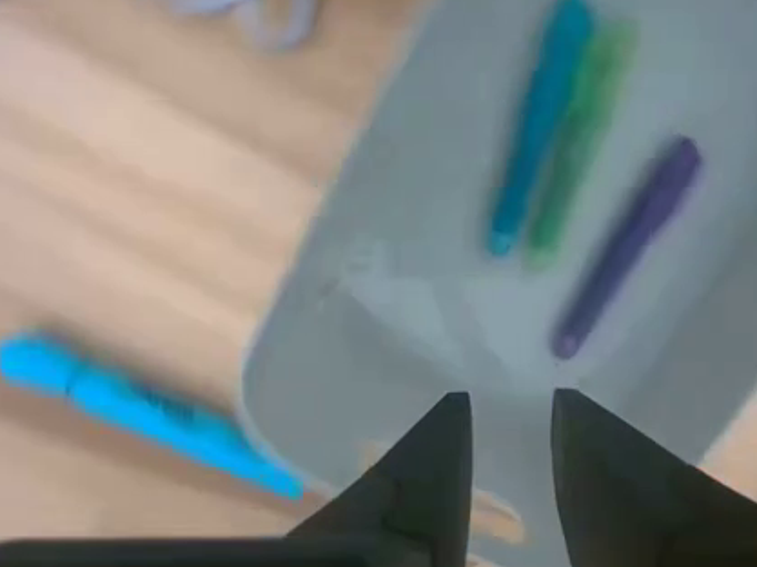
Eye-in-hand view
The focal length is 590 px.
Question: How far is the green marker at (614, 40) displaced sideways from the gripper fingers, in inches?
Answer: right by 1.7

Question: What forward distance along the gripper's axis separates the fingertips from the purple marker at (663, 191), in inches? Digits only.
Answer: 4.8

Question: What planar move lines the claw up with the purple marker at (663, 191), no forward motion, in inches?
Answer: right by 2.5, up by 0.9

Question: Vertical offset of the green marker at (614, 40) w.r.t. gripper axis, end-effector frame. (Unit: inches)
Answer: up by 2.9

